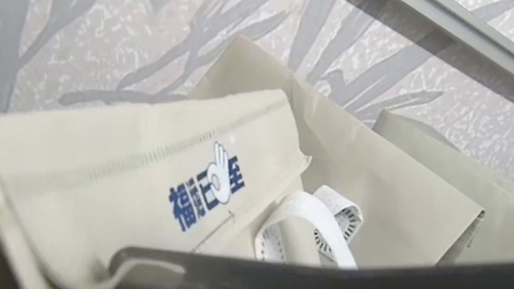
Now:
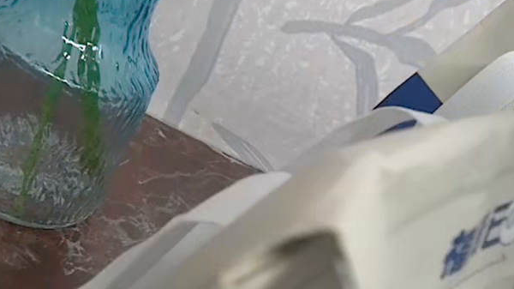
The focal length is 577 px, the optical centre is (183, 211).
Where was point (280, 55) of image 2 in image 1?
hidden
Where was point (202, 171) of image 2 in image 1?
hidden
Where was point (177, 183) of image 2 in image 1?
out of view
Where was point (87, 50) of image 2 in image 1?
out of view
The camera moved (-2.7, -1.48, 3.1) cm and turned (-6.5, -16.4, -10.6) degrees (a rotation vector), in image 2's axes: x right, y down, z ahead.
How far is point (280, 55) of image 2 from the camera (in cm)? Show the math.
In image 1: hidden, so can't triangulate
Depth by eye ≈ 59.1 cm
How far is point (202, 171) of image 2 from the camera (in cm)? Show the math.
In image 1: hidden, so can't triangulate
Depth by eye ≈ 55.8 cm
